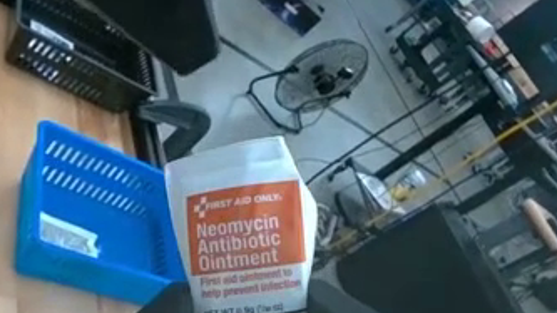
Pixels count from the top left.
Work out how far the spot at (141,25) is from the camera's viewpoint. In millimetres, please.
133 mm
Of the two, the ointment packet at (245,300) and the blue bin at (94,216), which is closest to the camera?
The ointment packet
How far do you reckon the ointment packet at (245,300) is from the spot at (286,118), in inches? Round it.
126 in
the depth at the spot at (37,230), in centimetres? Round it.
33 cm
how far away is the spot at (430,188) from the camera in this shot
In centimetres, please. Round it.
324 cm
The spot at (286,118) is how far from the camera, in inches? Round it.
130 in
